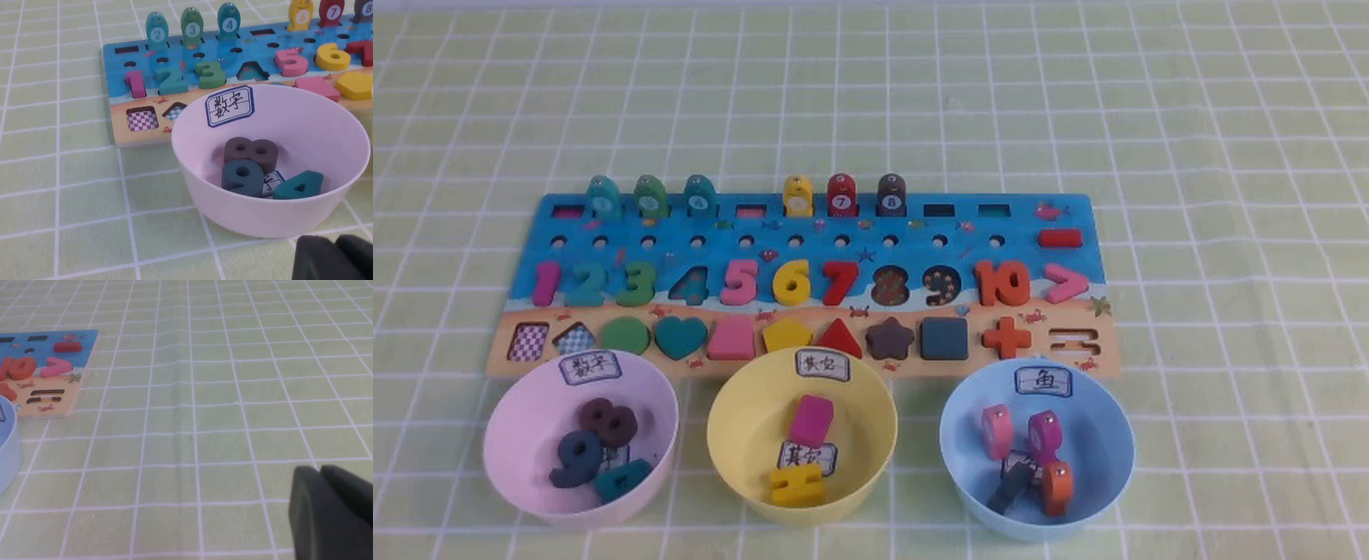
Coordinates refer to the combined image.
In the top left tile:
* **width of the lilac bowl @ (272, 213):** 4.3 inches
